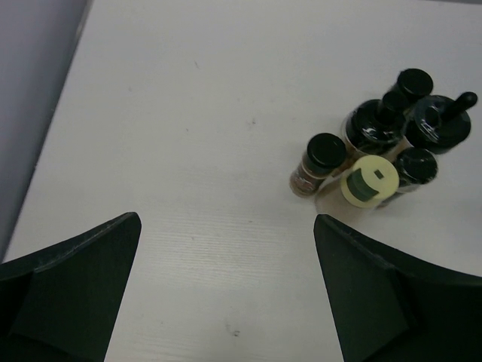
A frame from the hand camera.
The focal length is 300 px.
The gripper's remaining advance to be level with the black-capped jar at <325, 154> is 13cm.
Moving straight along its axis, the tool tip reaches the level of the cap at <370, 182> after 10cm.
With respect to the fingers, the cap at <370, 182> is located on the right.
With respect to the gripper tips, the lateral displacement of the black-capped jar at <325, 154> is 9cm right.
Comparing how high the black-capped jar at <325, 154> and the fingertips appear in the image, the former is higher.
